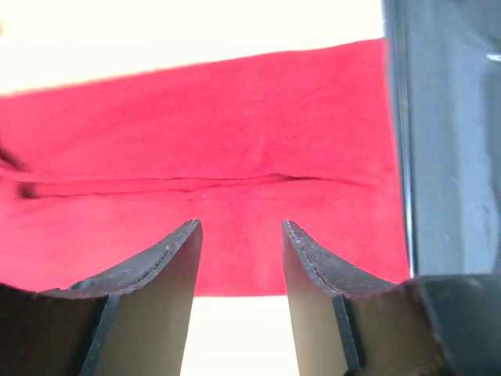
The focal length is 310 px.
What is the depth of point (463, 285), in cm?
3.6
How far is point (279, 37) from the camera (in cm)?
30.6
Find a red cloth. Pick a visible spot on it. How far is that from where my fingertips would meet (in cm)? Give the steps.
Where the fingertips would meet: pixel (240, 225), depth ≈ 14.9 cm
Red cloth: pixel (196, 141), depth ≈ 31.0 cm
Forward = object depth - fingertip depth = 31.0 - 14.9 = 16.1 cm
Right of the fingertips ≈ -5.1 cm
Down from the fingertips ≈ -6.8 cm
Distance = √(forward² + right² + down²) = √(16.1² + (-5.1)² + (-6.8)²) = 18.2 cm
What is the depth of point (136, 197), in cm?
32.2
